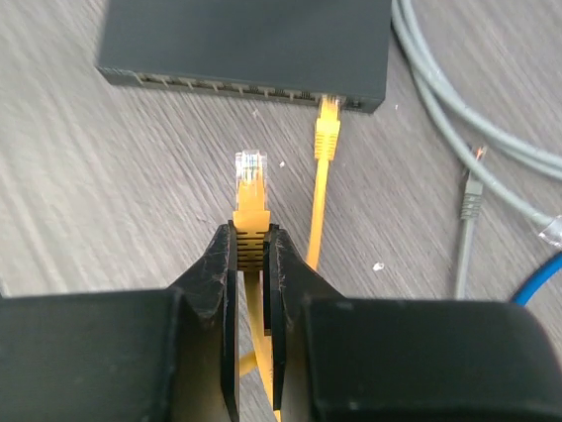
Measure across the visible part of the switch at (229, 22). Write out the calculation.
Physical size: about 15.7 cm
Opposite edges: (105, 14), (389, 34)
Apparent size = sqrt((389 - 105)^2 + (34 - 14)^2) = 285 px
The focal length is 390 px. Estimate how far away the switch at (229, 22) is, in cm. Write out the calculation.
Distance from the camera = focal length * physical size / apparent size = 390 * 15.7 / 285 = 21.5 cm
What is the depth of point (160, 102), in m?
0.231
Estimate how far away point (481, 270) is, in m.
0.222
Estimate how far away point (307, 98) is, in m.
0.219
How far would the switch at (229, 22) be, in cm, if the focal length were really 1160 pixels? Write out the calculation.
Distance from the camera = focal length * physical size / apparent size = 1160 * 15.7 / 285 = 63.9 cm
